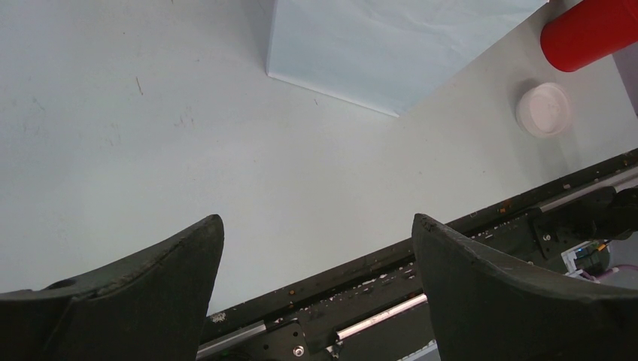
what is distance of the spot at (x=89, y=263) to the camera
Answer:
38.6 centimeters
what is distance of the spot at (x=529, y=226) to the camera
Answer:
53.7 centimeters
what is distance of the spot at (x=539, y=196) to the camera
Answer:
55.9 centimeters
